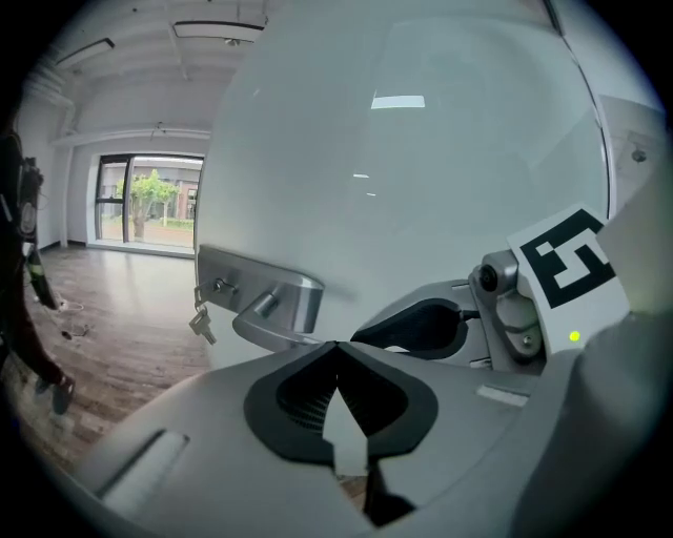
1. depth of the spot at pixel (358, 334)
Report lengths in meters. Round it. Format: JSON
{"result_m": 0.13}
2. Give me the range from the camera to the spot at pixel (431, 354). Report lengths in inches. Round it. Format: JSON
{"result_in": 4}
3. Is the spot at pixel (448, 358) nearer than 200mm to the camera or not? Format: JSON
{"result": true}
